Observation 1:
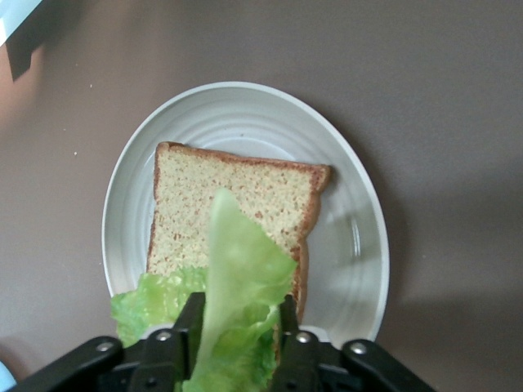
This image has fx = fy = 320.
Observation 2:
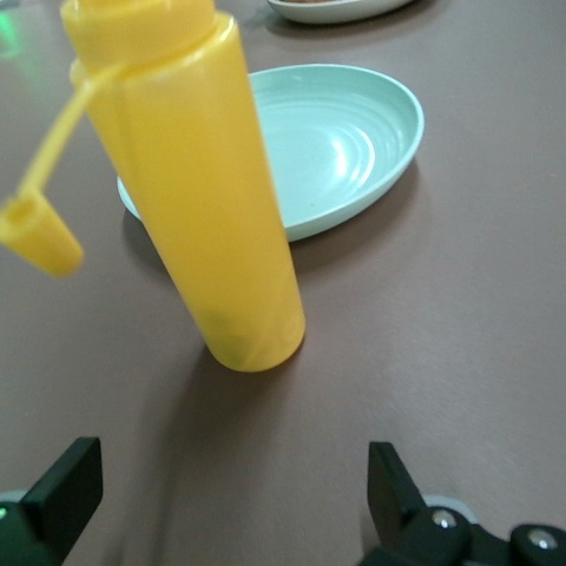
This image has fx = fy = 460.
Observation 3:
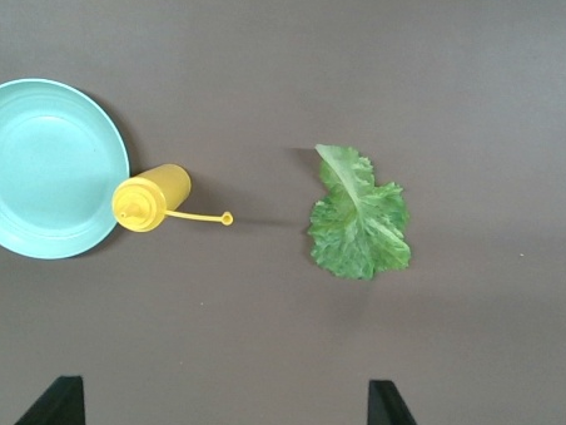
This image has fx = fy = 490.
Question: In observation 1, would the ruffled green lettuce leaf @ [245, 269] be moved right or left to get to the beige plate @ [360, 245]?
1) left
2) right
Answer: 2) right

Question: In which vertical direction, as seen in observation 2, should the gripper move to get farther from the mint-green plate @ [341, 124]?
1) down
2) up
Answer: 1) down

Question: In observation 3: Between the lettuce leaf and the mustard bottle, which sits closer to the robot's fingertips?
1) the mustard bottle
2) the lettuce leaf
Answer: 1) the mustard bottle

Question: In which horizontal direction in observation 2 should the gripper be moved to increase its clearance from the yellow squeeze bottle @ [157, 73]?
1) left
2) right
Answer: 2) right

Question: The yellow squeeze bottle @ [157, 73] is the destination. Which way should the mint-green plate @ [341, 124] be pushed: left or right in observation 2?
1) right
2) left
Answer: 2) left

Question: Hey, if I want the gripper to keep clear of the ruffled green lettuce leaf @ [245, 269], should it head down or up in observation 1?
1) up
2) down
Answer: 2) down

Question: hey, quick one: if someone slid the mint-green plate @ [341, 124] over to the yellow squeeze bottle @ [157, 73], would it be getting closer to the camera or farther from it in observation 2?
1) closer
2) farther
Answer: 1) closer

